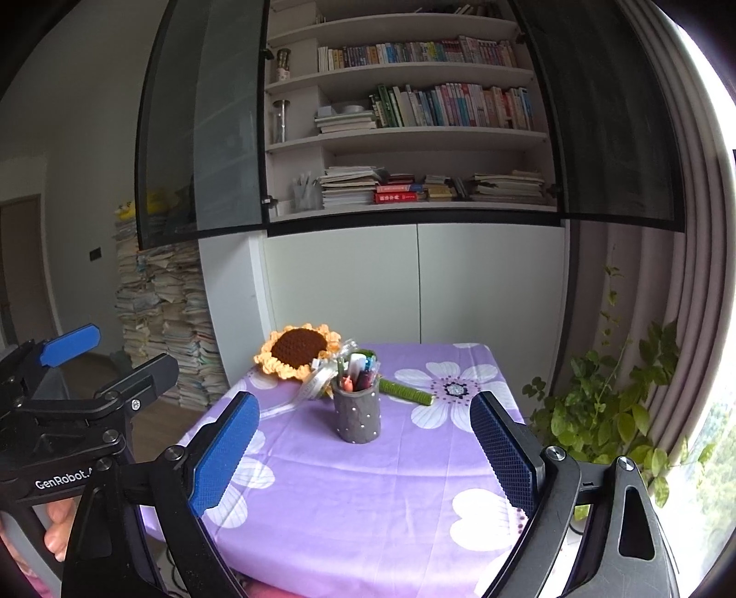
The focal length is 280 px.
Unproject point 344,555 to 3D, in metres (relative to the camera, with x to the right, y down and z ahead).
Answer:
(-0.023, 0.262, 0.226)

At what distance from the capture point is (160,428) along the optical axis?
43.55 inches

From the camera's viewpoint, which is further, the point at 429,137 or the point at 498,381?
the point at 429,137

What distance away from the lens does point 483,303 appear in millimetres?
885

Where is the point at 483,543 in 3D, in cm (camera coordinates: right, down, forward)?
(13.0, 25.2, 21.5)

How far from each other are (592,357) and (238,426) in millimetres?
707

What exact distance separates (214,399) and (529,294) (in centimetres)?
144.4

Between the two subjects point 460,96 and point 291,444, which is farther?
point 460,96

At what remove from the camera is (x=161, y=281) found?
3.584 ft

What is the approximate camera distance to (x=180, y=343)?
3.877 feet

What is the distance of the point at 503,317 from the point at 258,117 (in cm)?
112.3

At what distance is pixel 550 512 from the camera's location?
0.045 metres

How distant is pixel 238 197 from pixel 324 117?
40.1 centimetres

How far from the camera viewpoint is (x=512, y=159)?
3.198ft

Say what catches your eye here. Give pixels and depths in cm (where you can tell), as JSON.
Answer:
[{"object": "purple flowered tablecloth", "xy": [368, 497], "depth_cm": 30.8}, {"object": "crocheted sunflower", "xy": [299, 351], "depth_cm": 60.7}, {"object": "grey studded pen holder", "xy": [357, 415], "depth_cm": 39.1}, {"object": "leafy plant", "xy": [612, 405]}]

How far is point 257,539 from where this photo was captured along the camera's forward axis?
0.782 ft

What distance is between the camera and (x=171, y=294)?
3.615 feet

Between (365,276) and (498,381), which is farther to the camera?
(365,276)
